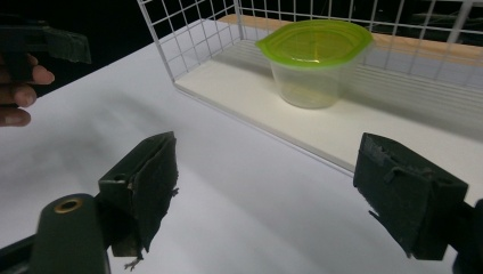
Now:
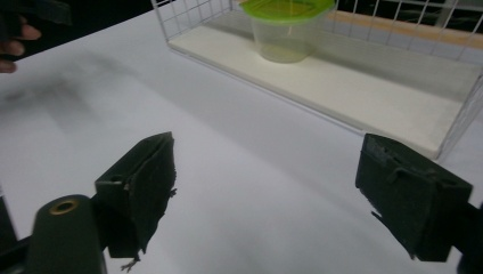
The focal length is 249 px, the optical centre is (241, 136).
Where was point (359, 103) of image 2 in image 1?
hidden
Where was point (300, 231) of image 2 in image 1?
out of view
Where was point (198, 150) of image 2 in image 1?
[215, 237]
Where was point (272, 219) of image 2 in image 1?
out of view
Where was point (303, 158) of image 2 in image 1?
[353, 253]
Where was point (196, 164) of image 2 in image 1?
[213, 261]
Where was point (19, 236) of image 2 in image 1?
out of view
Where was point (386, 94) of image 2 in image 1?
[452, 154]
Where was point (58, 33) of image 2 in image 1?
[61, 73]
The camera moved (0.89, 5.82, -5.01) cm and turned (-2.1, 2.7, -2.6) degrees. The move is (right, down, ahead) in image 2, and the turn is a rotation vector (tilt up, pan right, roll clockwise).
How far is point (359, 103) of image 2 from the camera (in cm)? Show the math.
In image 1: hidden, so can't triangulate
Depth ≈ 25.2 cm
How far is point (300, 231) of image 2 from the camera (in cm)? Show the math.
In image 1: out of view, so can't triangulate
Depth ≈ 18.1 cm
